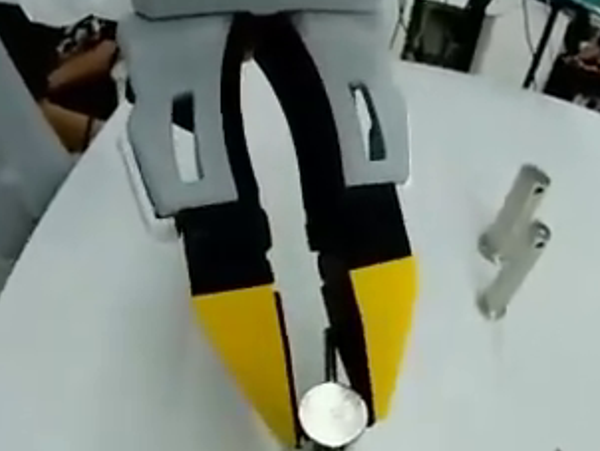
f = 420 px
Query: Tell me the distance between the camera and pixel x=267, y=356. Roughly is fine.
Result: 98 mm.
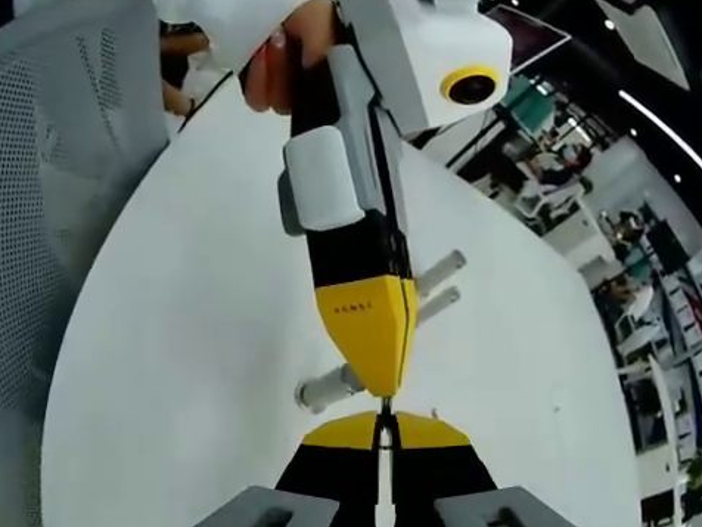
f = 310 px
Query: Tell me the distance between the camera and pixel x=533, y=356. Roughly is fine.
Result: 407 mm.
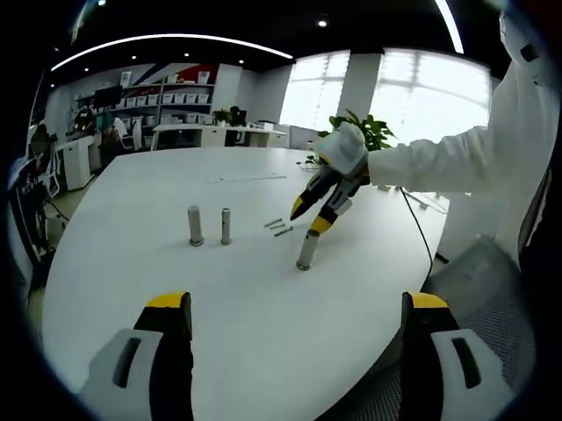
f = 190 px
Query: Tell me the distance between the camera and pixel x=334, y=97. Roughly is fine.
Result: 2889 mm.
